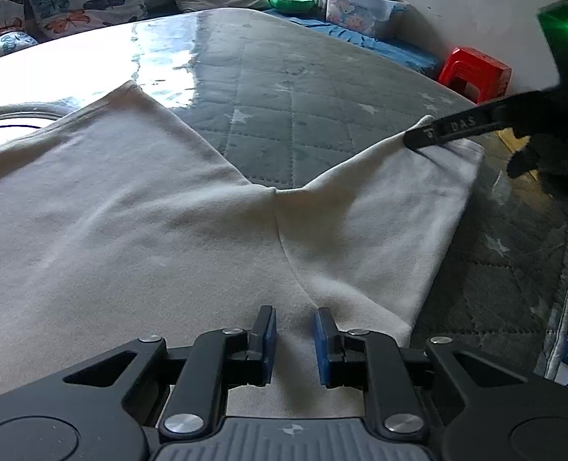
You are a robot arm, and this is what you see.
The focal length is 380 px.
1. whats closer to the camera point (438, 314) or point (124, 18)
point (438, 314)
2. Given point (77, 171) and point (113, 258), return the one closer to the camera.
point (113, 258)
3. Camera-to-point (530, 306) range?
19.8 cm
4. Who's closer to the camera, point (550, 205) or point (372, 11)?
point (550, 205)
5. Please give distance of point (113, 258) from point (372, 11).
207.4 cm
